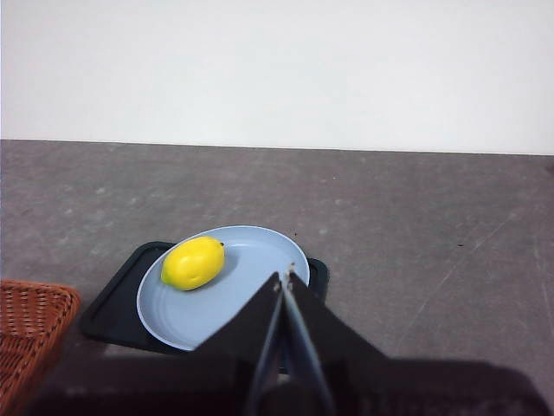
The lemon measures 54 mm across.
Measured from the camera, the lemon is 448 mm away.
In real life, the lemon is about 79 mm long.
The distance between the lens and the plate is 463 mm.
